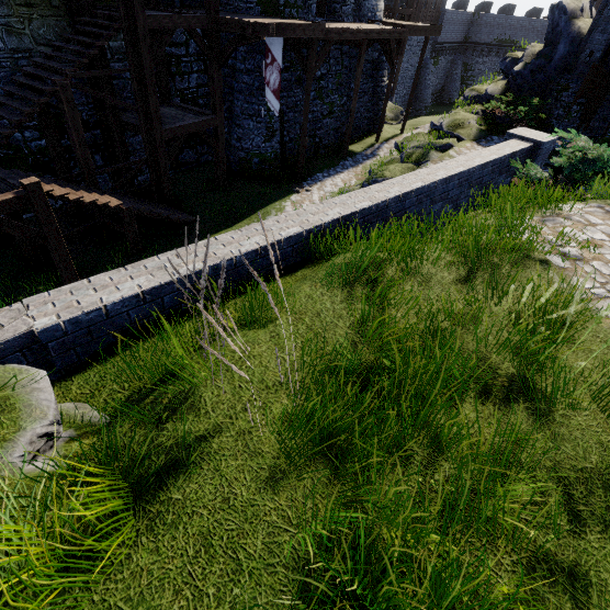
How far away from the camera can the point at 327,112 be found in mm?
19522

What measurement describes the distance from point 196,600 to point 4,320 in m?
2.81

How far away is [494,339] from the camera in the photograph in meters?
3.19

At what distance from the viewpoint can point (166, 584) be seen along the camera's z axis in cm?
179

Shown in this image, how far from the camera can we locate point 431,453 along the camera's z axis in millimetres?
2495

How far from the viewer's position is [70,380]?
3.23 metres

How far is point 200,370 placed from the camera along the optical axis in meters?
2.92

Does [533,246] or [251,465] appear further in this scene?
[533,246]

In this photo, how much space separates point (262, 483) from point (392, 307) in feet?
7.14

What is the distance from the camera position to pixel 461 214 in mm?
5159

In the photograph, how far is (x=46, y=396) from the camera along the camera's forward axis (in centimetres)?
248

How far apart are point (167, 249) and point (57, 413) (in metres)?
9.85

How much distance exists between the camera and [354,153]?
20.7m

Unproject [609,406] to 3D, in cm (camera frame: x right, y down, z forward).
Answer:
(246, 82, 297)

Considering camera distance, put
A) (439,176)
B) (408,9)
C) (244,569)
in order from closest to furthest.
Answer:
(244,569)
(439,176)
(408,9)

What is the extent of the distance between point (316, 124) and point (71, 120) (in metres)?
12.9

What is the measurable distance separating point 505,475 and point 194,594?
2.02 metres

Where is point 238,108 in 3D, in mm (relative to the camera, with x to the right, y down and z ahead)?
(-3022, -8878, 15572)

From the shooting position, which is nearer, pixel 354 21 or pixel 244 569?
pixel 244 569

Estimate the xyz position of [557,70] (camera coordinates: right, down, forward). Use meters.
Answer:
(11.64, -10.84, 16.59)

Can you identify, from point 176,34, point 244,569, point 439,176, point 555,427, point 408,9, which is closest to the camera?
point 244,569

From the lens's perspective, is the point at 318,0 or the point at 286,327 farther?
the point at 318,0

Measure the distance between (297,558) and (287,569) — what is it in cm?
7
